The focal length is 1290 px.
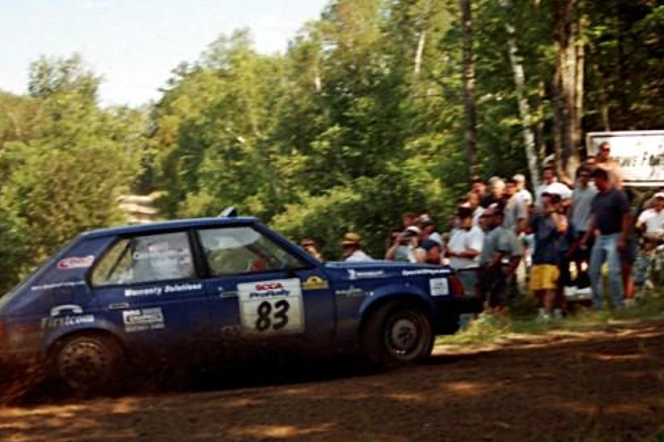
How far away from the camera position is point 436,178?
2265 inches

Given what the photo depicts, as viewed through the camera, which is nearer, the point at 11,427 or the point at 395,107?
the point at 11,427

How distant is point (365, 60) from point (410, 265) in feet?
187

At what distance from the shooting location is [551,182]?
60.4ft

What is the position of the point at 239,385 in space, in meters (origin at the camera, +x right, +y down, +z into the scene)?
(-0.87, 1.56, 12.19)

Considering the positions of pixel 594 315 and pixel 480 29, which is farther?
pixel 480 29

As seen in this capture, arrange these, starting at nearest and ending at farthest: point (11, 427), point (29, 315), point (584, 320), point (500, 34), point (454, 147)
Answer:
point (11, 427) → point (29, 315) → point (584, 320) → point (500, 34) → point (454, 147)

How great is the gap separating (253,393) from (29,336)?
2.19 metres

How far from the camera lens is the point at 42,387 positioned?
11.6 m

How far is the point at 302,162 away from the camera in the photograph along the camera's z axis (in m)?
70.9

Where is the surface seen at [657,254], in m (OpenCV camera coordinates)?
(4.87, 0.50, 19.46)

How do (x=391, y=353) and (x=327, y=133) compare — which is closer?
(x=391, y=353)

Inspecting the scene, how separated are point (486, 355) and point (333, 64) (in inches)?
2271

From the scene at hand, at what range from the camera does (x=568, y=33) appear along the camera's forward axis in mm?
27051

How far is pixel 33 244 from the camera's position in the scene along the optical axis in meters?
67.9

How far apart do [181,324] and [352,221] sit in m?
48.3

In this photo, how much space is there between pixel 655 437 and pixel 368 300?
16.7ft

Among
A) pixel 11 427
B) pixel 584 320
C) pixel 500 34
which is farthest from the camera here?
pixel 500 34

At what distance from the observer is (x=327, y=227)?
65.3m

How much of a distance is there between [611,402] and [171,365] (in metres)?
4.60

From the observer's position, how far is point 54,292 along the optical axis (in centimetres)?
1179

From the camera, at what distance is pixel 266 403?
1027 cm

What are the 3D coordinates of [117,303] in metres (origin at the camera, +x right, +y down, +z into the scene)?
(-1.97, 0.75, 11.84)
